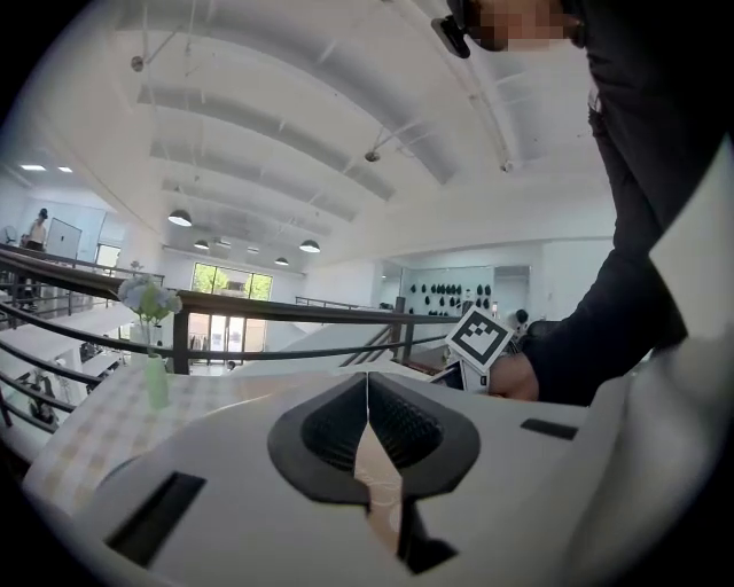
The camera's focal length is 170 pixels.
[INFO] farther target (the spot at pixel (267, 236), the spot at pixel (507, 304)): The spot at pixel (267, 236).
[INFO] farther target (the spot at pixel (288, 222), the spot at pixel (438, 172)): The spot at pixel (288, 222).
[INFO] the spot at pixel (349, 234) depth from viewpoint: 5.2 m.
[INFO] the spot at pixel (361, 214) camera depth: 4.8 m.
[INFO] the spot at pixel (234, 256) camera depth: 5.4 m.
